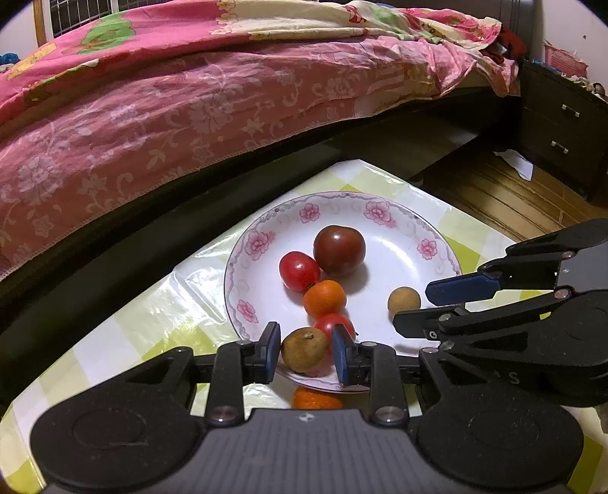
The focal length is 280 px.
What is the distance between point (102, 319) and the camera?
0.219 meters

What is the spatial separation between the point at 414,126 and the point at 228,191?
0.351 metres

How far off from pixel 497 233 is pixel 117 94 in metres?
0.395

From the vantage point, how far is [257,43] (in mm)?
235

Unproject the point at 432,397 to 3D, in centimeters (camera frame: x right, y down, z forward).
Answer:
(3.7, 3.9, 6.9)

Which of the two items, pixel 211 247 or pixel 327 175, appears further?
pixel 327 175

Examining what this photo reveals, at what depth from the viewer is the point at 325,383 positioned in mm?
154

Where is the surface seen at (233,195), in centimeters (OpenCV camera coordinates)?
(-7.1, -6.7, 26.9)

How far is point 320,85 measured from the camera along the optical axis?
27.2cm

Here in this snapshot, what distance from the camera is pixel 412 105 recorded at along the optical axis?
40.4 centimetres

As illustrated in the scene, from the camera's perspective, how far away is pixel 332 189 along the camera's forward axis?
0.309 metres

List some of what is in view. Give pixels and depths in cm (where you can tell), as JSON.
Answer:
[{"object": "pink floral quilt", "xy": [190, 95], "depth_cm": 19.9}, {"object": "white floral plate", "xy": [405, 247], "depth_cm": 24.2}, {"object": "brown-green fruit", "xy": [304, 349], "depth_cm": 15.1}, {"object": "dark drawer cabinet", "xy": [562, 129]}, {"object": "green-and-white checked cover", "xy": [152, 315], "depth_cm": 21.4}, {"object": "dark tomato", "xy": [339, 250], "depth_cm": 21.1}]

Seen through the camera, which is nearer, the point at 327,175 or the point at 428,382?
the point at 428,382

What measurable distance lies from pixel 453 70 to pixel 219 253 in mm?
554

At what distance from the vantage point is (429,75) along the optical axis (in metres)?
0.372

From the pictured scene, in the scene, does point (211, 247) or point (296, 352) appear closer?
point (296, 352)

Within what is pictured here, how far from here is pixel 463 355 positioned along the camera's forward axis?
0.095 m

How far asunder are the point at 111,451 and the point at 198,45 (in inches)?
11.66
